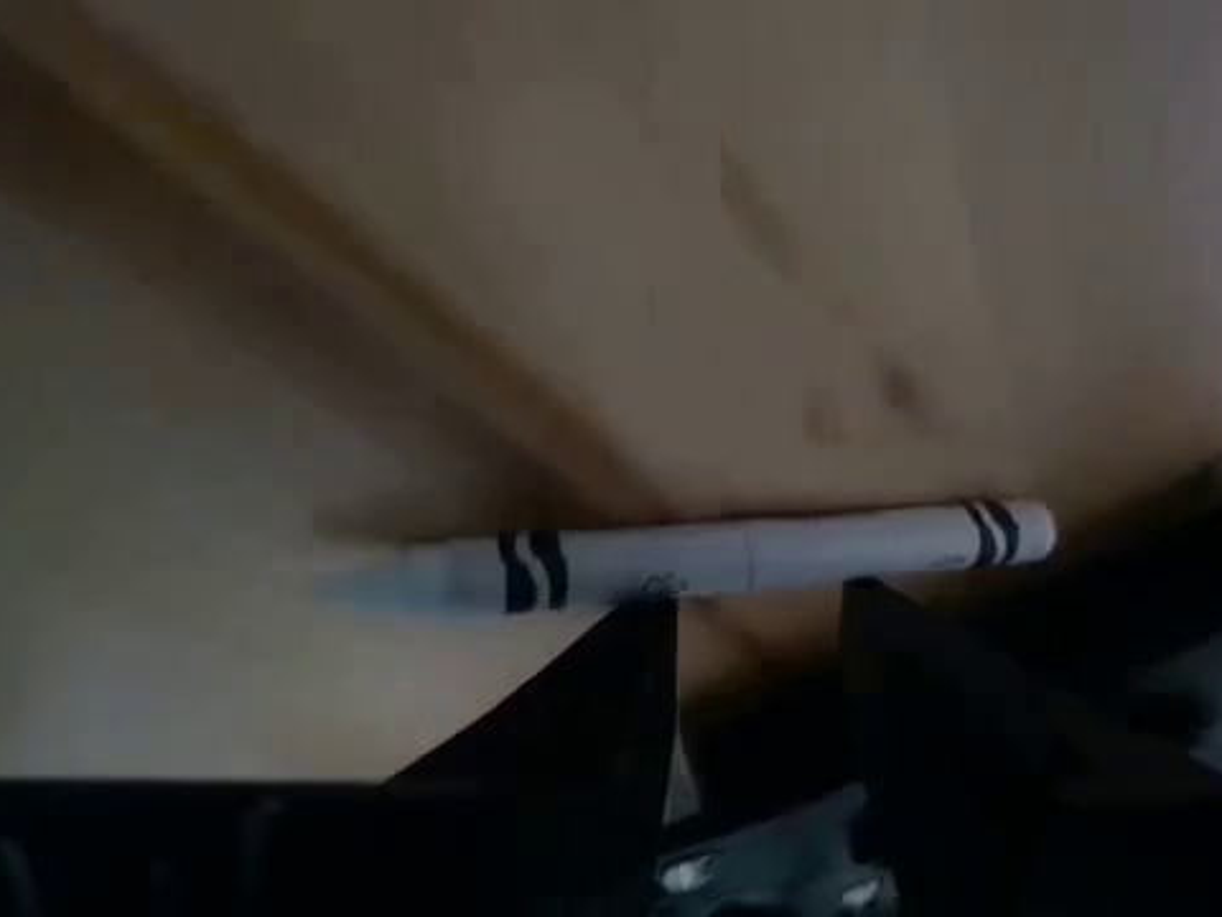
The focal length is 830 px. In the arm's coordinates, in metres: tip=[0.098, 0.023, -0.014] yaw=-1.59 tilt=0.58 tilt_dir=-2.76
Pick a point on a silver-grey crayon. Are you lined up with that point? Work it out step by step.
Silver-grey crayon: at (731, 554)
Spot straight below the gripper: (765, 592)
Gap right in the picture ≈ -0.006 m
Gap up in the picture ≈ 0.016 m
Picture right, in the arm's axes = (cos(yaw), sin(yaw)) = (cos(-1.59), sin(-1.59)) = (-0.019, -1.000)
Picture up, in the arm's axes = (-sin(yaw), cos(yaw)) = (1.000, -0.019)
Move = gap right × picture right + gap up × picture up = -0.006 × (-0.019, -1.000) + 0.016 × (1.000, -0.019) = (0.016, 0.006) m
Goal = tip + move = (0.098, 0.023) + (0.016, 0.006) = (0.114, 0.029) m
Distance to move = √(0.016² + 0.006²) = 0.017 m
Lined up (within 0.02 m)? 0.017 < 0.02, so yes
